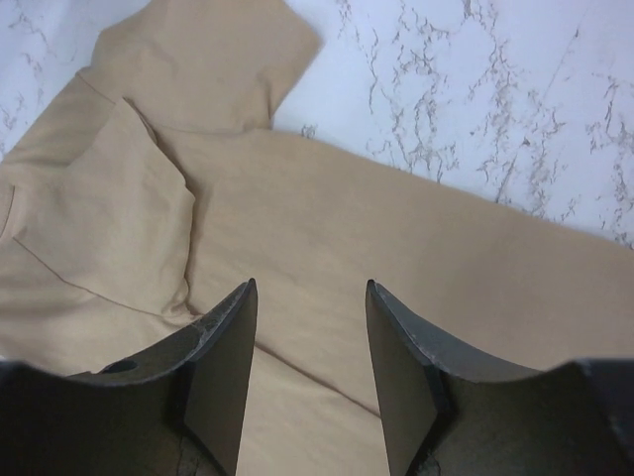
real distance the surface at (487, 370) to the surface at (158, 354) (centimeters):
6.7
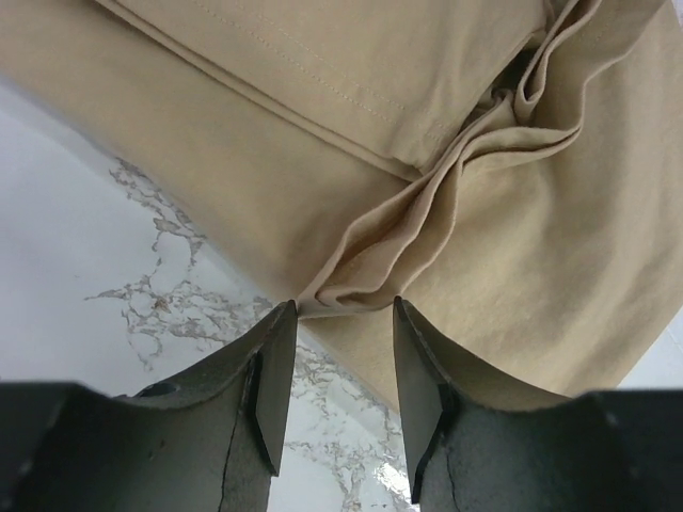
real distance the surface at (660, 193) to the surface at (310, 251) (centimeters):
18.9
